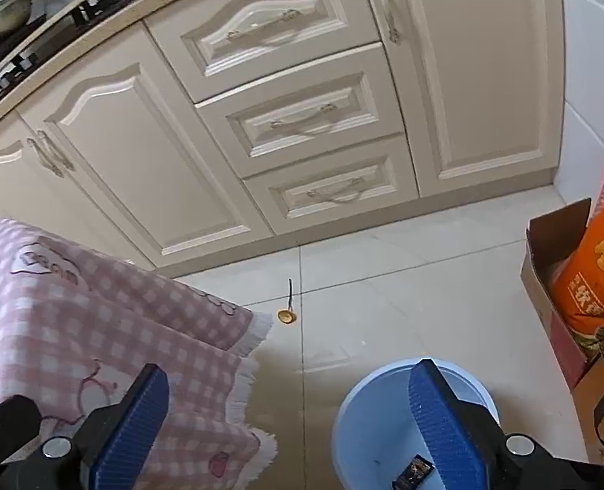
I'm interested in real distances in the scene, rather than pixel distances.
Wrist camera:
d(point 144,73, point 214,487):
739 mm
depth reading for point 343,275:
1039 mm
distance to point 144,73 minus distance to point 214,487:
385 mm
